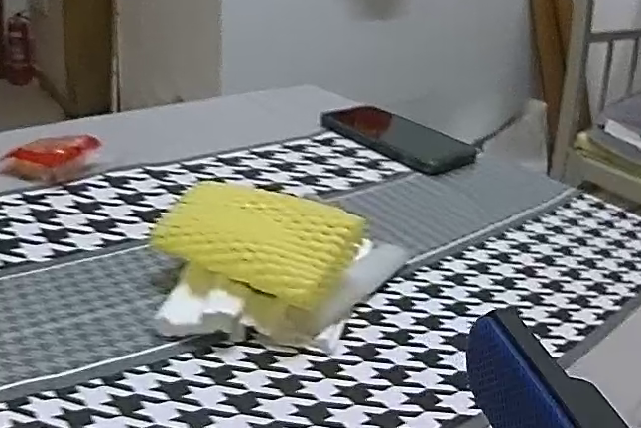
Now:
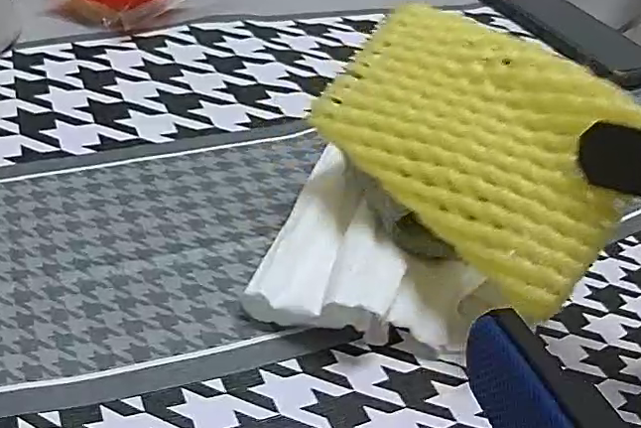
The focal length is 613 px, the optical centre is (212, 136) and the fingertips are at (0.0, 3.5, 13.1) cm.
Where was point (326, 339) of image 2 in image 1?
[207, 340]
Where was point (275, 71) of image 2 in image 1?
[166, 199]
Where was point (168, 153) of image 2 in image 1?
[99, 256]
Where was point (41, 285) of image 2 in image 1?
[29, 332]
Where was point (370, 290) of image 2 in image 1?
[228, 311]
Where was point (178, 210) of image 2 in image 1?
[109, 286]
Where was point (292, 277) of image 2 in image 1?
[182, 308]
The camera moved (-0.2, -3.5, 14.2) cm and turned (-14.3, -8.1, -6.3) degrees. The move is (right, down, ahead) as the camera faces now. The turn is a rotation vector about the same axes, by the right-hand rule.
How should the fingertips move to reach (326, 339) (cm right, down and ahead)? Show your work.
In image 1: (207, 340)
Lens distortion: small
Without the rotation = (207, 340) rotated by (14.3, 8.1, 6.3) degrees = (279, 184)
Disparity in y = 184 - 339 = -155 px
Pixels from centre = 184 - 136 = 48 px
Depth = (focal length * move down - pixels from centre * move ahead) / disparity = (613 * (-3.5) - 48 * 14.2) / (-155) = (-2145.5 - 681.6) / (-155) = -2827.1 / (-155) = 18.2 cm
Right of the camera ≈ 3.6 cm
Down from the camera ≈ 6.4 cm
Offset = (right, down, depth) - fingertips = (3.6, 6.4, 18.2) - (0.0, 3.5, 13.1) = (3.6, 2.9, 5.1) cm
Between the fingers? no
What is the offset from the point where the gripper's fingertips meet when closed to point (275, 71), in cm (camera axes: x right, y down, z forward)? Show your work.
In image 1: (166, 199)
Lens distortion: small
Without the rotation = (166, 199) rotated by (14.3, 8.1, 6.3) degrees = (255, 45)
Disparity in y = 45 - 71 = -26 px
Pixels from centre = 45 - 136 = -91 px
Depth = (focal length * move down - pixels from centre * move ahead) / disparity = (613 * (-3.5) - (-91) * 14.2) / (-26) = (-2145.5 - (-1292.2)) / (-26) = -853.3 / (-26) = 32.8 cm
Right of the camera = (x - centre x) * depth / focal length = (275 - 212) * 32.8 / 613 = 3.4 cm
Down from the camera = (y - centre y) * depth / focal length = (71 - 136) * 32.8 / 613 = -3.5 cm
Offset = (right, down, depth) - fingertips = (3.4, -3.5, 32.8) - (0.0, 3.5, 13.1) = (3.4, -7.0, 19.7) cm
Between the fingers? no
